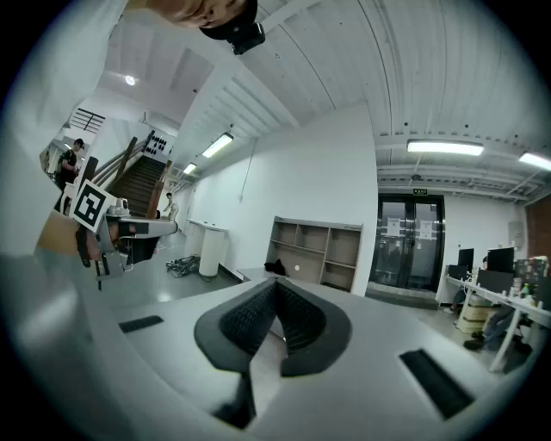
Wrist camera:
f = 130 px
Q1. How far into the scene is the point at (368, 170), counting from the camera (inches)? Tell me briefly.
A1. The z-distance from the camera to the point at (368, 170) is 40.3 in.

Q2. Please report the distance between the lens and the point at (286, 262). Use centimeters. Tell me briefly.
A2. The point at (286, 262) is at a depth of 136.4 cm.

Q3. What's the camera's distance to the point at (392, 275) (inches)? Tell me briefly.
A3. The point at (392, 275) lies at roughly 98.9 in from the camera.

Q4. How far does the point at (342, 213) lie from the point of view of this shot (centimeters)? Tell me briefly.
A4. The estimated depth of the point at (342, 213) from the camera is 112.0 cm.

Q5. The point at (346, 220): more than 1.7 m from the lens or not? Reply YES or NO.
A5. NO

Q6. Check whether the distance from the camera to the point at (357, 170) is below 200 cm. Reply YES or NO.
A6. YES

